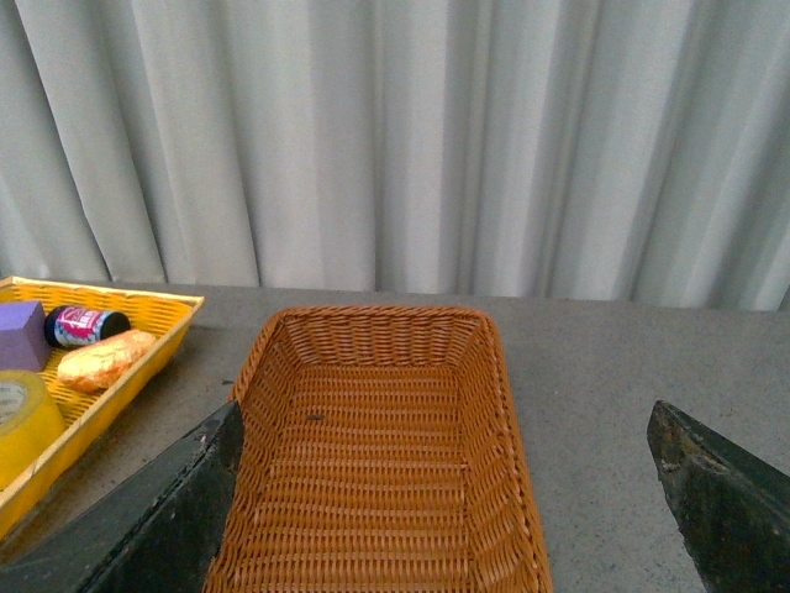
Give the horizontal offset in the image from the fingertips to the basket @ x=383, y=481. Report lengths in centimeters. It's 1.9 centimeters left.
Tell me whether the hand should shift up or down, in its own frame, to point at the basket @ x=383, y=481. It's down in the gripper's frame.
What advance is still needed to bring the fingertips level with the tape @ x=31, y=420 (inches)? Estimated 8.3 inches.
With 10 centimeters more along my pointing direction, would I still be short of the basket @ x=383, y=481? Yep.
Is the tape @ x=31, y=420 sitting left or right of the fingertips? Left.
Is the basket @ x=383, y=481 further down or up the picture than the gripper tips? In the picture, the basket @ x=383, y=481 appears further down.
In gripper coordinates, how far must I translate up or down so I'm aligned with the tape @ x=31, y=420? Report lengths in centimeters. It's 20.6 centimeters down.
